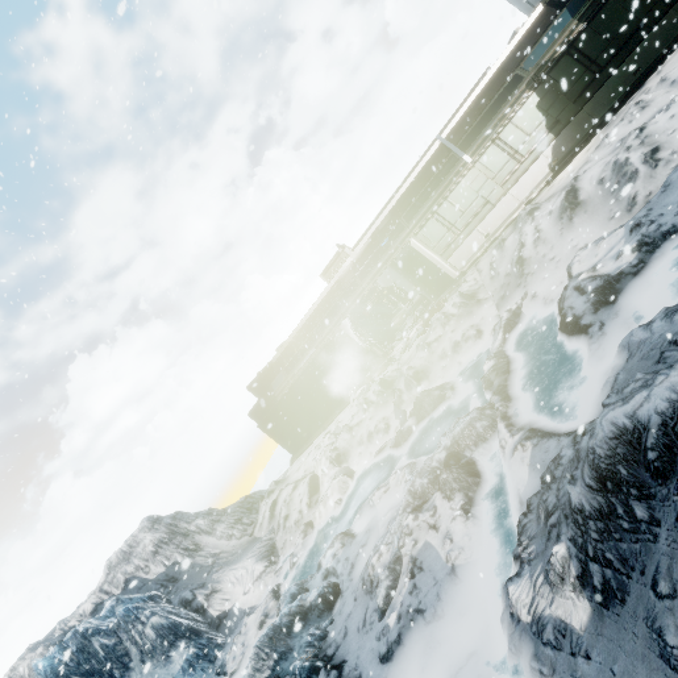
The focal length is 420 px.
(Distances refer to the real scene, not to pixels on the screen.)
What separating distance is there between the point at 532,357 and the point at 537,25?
47.4 feet

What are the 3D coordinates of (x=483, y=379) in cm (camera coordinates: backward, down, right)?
(-1193, 106, 396)

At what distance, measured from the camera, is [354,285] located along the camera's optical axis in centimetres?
2747

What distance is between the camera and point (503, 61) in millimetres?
17549

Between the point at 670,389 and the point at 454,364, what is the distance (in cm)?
1045

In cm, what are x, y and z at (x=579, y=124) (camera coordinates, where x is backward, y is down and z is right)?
(-1553, -799, 889)

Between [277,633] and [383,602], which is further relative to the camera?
[277,633]

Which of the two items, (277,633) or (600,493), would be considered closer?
(600,493)

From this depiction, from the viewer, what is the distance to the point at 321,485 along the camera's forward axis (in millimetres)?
17772

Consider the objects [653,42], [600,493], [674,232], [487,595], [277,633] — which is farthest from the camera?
[653,42]

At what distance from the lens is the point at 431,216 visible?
59.3ft

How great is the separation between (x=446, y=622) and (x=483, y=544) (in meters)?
1.41

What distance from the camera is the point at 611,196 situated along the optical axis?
11.9m

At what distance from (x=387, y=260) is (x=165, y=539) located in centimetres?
1817

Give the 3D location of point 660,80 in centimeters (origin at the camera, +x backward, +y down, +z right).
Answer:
(-1348, -830, 1026)

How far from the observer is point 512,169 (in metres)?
16.6

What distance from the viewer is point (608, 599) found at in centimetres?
487

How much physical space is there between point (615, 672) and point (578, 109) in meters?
17.0

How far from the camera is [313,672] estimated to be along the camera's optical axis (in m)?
9.00

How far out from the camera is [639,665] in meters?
4.39

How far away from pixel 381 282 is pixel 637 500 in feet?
49.6

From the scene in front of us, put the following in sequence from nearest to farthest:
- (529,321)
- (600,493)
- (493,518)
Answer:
(600,493) < (493,518) < (529,321)

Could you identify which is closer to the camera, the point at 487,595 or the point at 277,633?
the point at 487,595
